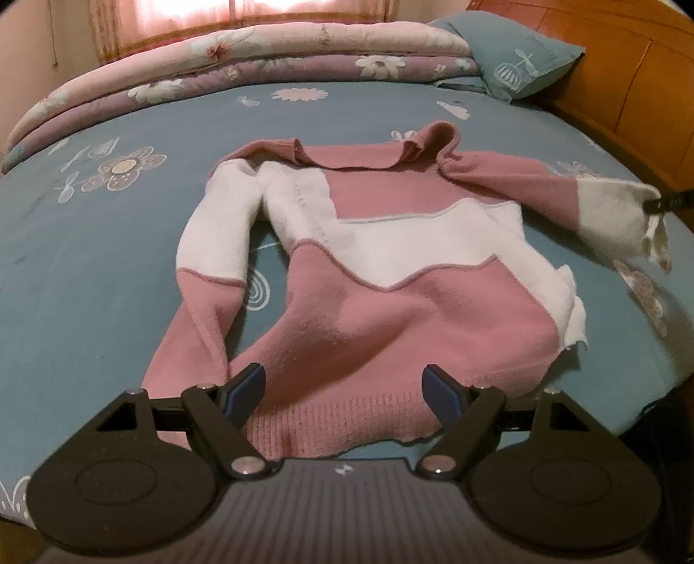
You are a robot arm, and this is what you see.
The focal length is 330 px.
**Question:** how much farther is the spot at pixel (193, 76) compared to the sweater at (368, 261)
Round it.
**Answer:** ~47 centimeters

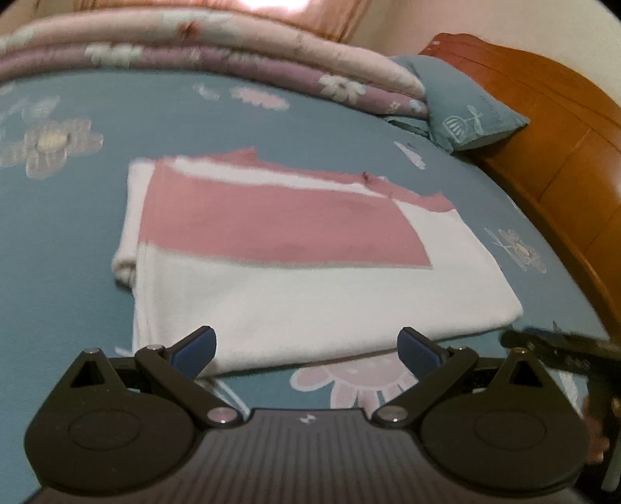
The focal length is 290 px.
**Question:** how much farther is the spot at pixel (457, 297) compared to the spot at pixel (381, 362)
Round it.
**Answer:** ~8 centimeters

